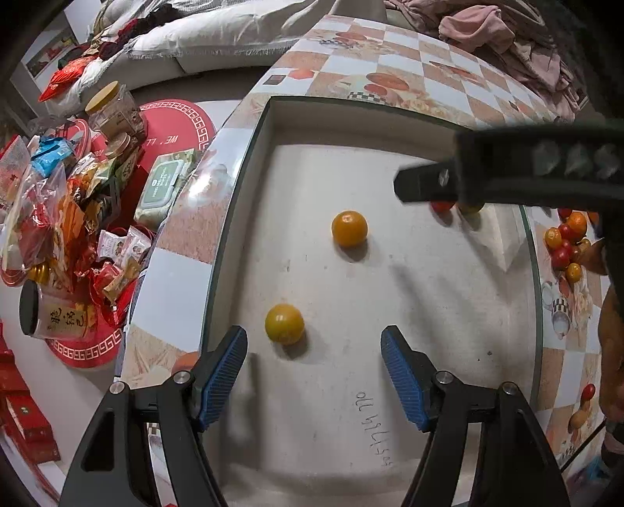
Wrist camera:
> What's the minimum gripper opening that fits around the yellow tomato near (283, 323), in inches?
0.8 inches
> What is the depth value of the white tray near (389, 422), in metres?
0.120 metres
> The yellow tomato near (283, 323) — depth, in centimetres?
11.9 centimetres
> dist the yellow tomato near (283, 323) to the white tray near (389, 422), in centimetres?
9.0 centimetres
